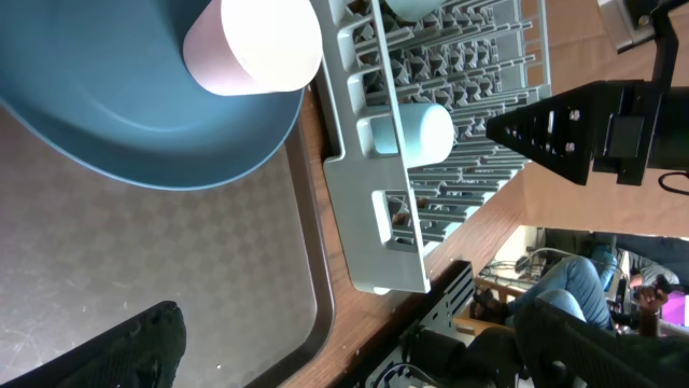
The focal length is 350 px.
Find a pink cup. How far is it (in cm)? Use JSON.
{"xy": [252, 52], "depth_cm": 21.2}
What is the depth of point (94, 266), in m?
0.228
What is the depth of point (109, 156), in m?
0.212
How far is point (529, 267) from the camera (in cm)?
280.0
